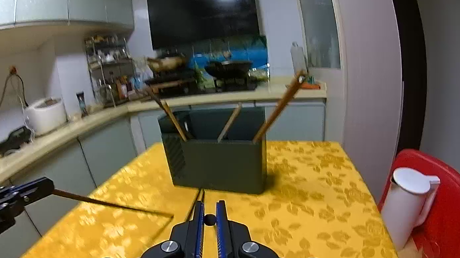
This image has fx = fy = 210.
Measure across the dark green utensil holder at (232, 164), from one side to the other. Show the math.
Real size ≈ 16.4 cm
Opposite edges: (211, 110), (213, 189)
Apparent size = √((213 − 211)² + (189 − 110)²) = 79 px
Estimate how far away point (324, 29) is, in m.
0.752
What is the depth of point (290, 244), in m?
0.268
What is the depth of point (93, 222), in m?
0.369
